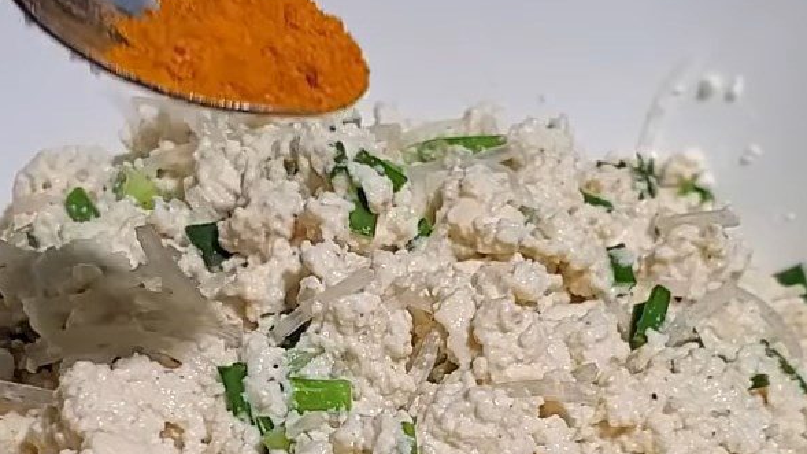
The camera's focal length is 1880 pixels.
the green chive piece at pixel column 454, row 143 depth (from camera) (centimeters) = 26.0
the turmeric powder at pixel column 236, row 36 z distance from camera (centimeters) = 22.0
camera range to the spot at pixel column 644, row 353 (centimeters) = 23.5
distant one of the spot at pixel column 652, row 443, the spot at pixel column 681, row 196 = spot at pixel column 681, row 196
